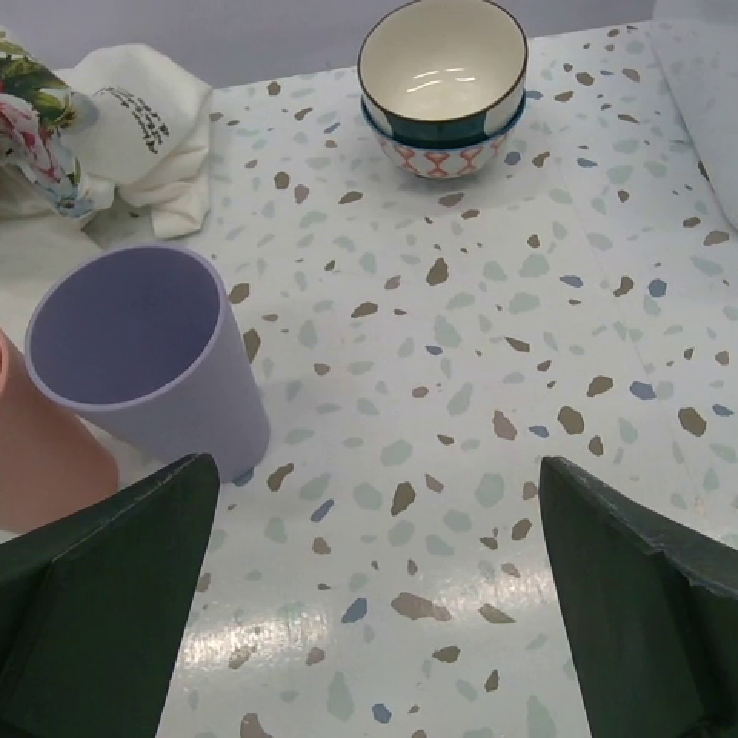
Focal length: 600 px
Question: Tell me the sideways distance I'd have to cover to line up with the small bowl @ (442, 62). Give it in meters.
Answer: right: 0.034

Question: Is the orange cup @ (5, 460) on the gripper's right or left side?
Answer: left

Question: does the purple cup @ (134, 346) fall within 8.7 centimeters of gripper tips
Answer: no

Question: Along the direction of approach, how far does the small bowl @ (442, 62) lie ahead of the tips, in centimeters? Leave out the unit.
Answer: 37.6

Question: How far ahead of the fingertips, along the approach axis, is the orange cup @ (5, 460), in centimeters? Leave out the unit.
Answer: 6.1

